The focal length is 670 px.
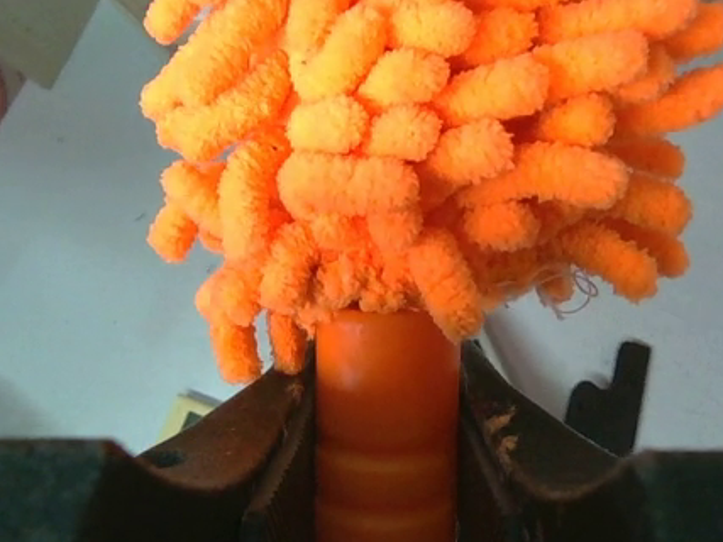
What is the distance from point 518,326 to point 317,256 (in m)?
0.38

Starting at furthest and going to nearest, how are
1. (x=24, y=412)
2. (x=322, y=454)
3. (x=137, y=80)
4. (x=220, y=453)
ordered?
(x=137, y=80)
(x=24, y=412)
(x=322, y=454)
(x=220, y=453)

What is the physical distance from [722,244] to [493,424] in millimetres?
404

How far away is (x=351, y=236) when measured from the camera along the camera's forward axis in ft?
0.30

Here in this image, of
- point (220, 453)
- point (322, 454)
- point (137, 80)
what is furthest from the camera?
point (137, 80)

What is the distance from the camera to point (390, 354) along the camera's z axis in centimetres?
9.5

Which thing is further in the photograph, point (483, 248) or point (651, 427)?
point (651, 427)

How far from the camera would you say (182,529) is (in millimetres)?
47

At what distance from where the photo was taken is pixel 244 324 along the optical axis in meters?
0.10

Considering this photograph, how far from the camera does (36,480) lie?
3.5 centimetres

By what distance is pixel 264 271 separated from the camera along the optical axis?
0.10 m

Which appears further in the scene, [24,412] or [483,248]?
[24,412]

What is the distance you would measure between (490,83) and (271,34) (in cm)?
3.3

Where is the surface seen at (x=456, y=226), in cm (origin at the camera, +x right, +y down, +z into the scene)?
(1.3, -0.6, 9.3)

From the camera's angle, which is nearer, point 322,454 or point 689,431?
point 322,454

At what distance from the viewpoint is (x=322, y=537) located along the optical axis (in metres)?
0.10

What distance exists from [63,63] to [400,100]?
0.75m

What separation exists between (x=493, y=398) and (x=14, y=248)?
2.189ft

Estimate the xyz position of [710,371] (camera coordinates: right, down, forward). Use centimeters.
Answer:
(21.7, 6.3, 40.5)

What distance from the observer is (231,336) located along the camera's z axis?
10.1 cm

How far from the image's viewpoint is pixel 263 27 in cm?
9.3

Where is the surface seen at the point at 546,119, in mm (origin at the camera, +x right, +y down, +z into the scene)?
(24, -20, 87)

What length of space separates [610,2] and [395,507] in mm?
75
